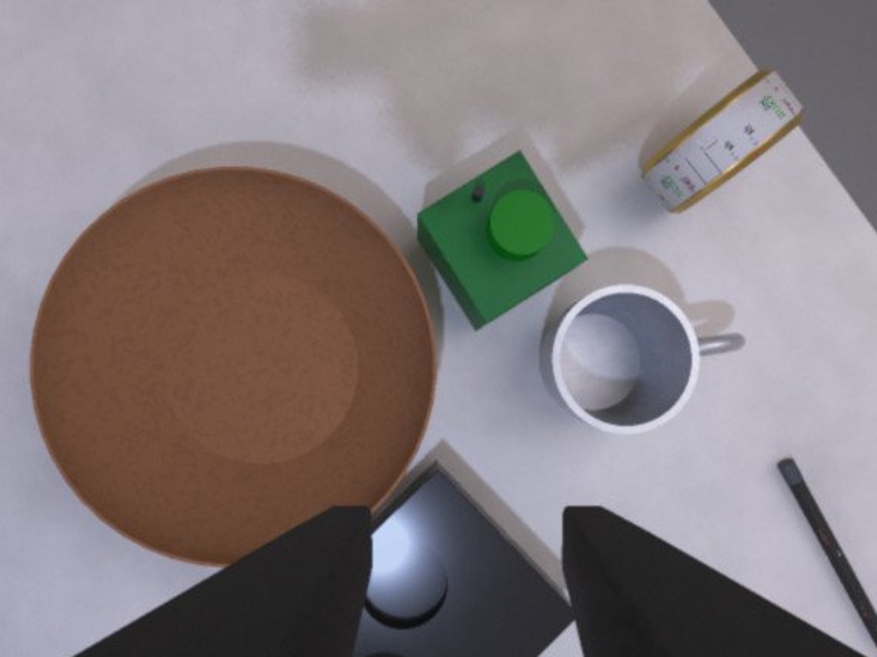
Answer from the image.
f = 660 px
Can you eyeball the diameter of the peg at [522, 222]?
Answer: Roughly 1.3 inches
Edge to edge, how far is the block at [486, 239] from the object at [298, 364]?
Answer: Roughly 0.7 inches
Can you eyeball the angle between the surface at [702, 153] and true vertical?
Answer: Roughly 48 degrees
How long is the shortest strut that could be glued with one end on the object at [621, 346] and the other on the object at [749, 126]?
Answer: Roughly 2.2 inches
